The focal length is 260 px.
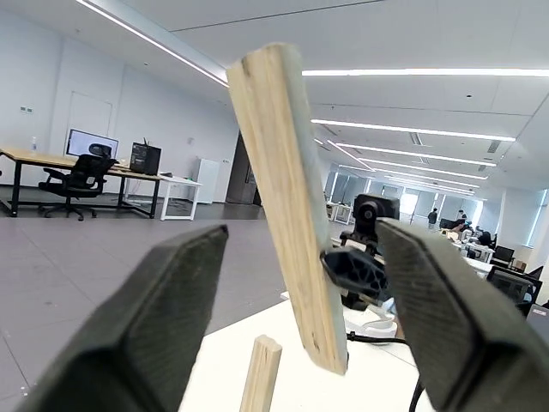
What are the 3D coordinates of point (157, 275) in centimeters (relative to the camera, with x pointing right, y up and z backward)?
(-3.3, -1.4, -6.3)

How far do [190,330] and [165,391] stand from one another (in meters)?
0.015

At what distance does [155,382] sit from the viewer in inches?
2.38

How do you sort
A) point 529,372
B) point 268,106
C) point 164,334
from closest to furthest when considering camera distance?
1. point 529,372
2. point 164,334
3. point 268,106

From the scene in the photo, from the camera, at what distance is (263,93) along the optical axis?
0.147 m

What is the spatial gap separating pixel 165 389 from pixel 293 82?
14.4 centimetres

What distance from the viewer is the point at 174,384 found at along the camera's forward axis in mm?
66

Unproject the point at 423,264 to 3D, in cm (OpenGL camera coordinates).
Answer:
(3.3, -1.1, -6.5)

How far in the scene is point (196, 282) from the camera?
0.076 metres

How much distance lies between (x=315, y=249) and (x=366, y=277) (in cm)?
4.9

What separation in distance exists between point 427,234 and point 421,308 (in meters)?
0.020

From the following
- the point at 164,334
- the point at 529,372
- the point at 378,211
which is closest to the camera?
the point at 529,372

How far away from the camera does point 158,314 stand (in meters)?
0.061

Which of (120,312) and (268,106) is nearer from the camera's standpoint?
(120,312)

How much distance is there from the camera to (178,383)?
0.068 meters

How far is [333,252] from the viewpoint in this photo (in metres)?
0.168

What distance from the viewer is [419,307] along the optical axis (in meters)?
0.069

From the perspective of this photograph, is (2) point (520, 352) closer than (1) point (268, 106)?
Yes

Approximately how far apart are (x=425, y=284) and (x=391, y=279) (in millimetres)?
21

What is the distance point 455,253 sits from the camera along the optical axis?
0.066 m

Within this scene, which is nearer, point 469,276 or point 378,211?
point 469,276

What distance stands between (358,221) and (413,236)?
0.671ft

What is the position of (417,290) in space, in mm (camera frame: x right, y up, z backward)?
(33, -19, -69)
